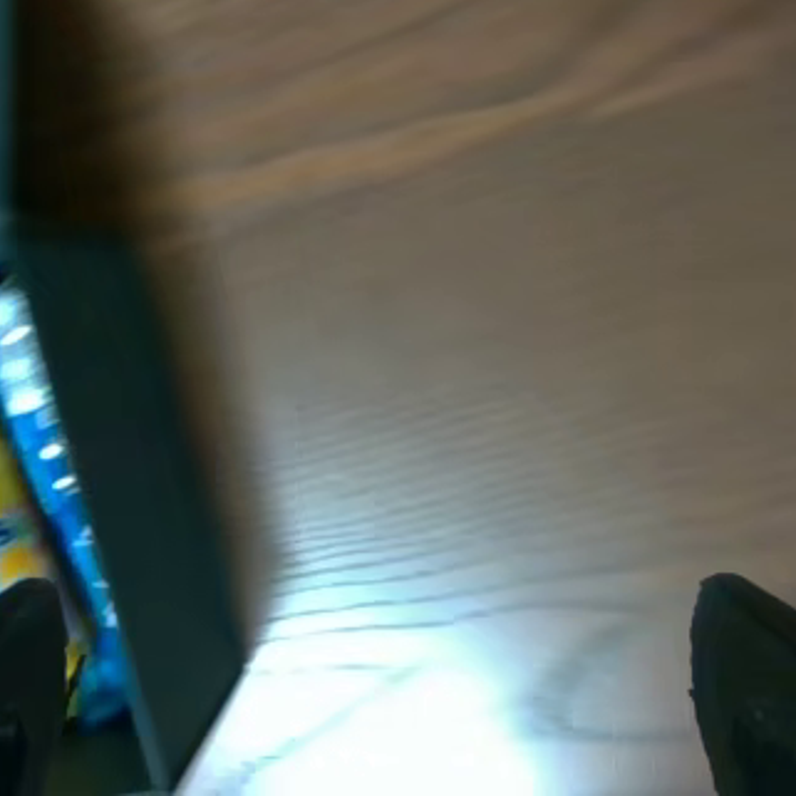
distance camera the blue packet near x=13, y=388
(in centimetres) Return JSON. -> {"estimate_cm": 27.5}
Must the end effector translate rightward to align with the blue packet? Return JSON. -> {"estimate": false}
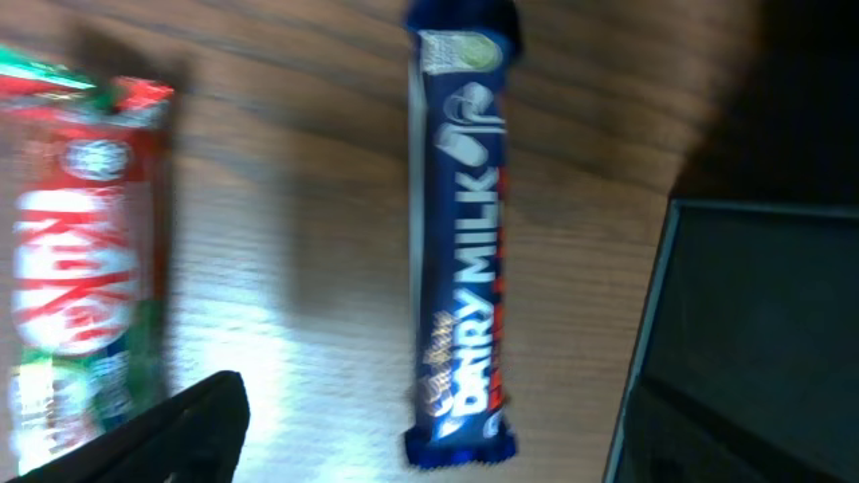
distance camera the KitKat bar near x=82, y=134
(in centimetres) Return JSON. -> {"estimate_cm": 10.1}
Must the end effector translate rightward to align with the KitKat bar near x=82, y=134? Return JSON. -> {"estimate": false}
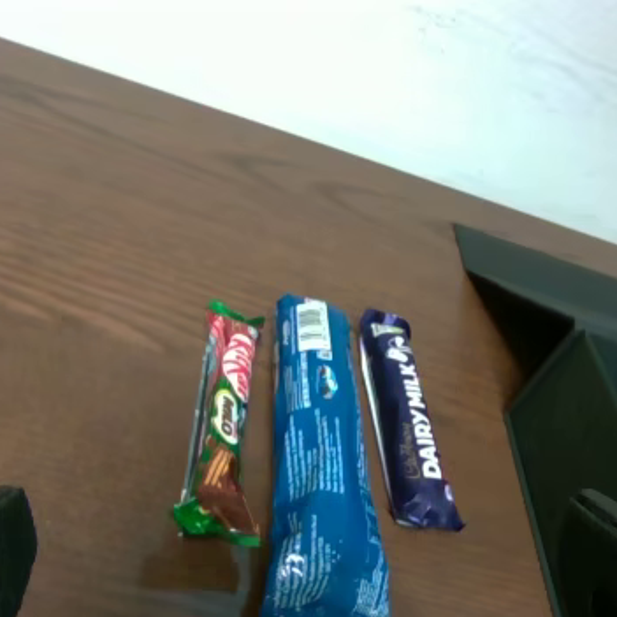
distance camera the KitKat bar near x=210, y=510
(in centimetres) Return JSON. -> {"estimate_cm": 23.0}
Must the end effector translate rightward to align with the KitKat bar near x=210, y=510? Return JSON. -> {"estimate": false}
